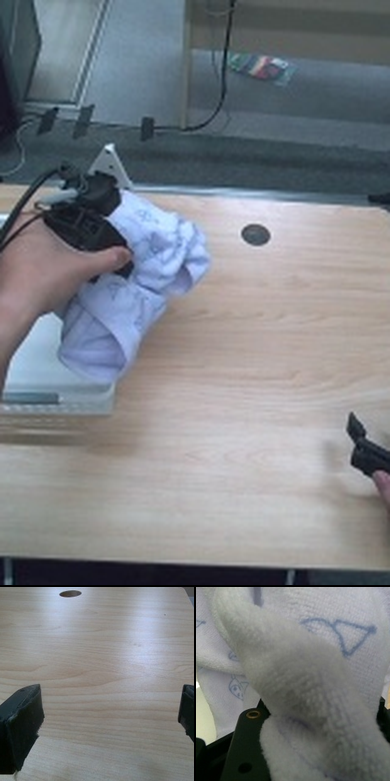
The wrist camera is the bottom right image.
Operator: Given the spot at pixel (266, 715) and the spot at pixel (287, 754), return the one farther from the camera.
Robot: The farther one is the spot at pixel (266, 715).
Operator: Tell me the distance from the viewpoint to the spot at pixel (287, 747).
Robot: It's roughly 6.3cm from the lens.
Operator: What is the true 3D distance from the spot at pixel (266, 715) to the spot at pixel (301, 686)?
Robot: Approximately 3.2cm.
Operator: How far back from the lens is the spot at pixel (285, 711)?
Robot: Depth: 6.9cm.
Operator: Could you tell me how far apart the spot at pixel (287, 754) and the spot at pixel (286, 746) really are?
Robot: roughly 0.3cm
Operator: In this picture, how far from the camera is the spot at pixel (286, 746)?
Robot: 6.3cm.
